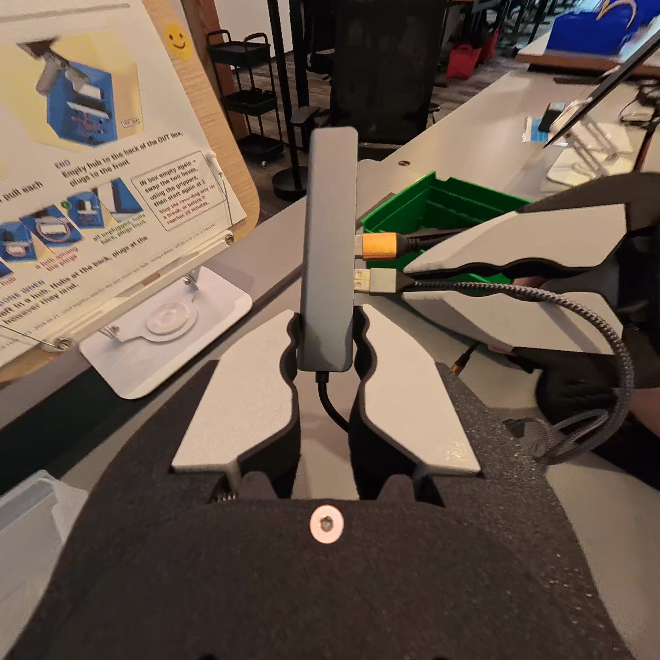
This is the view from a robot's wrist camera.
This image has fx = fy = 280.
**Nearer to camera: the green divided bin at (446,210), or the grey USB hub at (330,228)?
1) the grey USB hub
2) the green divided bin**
1

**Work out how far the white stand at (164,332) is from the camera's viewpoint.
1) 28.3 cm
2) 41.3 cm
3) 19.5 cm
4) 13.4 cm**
2

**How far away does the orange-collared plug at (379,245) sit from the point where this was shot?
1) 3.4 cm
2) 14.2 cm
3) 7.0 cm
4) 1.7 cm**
2

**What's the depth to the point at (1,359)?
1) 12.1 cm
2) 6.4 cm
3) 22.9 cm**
3

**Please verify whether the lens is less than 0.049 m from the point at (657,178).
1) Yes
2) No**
2

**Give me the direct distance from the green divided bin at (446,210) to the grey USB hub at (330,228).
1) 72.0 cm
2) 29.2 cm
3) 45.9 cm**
3

